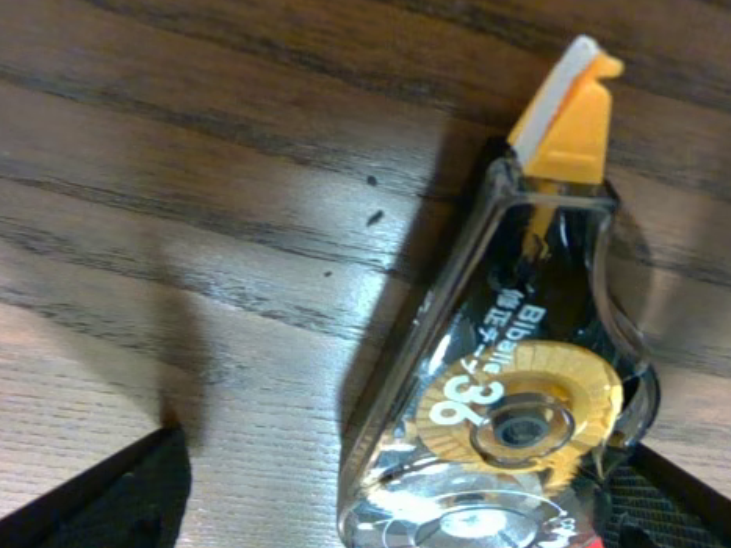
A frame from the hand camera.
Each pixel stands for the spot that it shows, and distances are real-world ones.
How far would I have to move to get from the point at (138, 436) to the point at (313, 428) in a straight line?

Approximately 0.033 m.

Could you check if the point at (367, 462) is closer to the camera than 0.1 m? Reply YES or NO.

YES.

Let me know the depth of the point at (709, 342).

Approximately 0.077 m.

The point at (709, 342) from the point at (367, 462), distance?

Approximately 0.056 m.

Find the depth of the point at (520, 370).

Approximately 0.061 m.

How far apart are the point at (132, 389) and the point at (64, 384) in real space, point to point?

Approximately 0.011 m.

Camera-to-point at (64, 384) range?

Approximately 0.086 m.

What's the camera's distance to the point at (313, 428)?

Approximately 0.093 m.

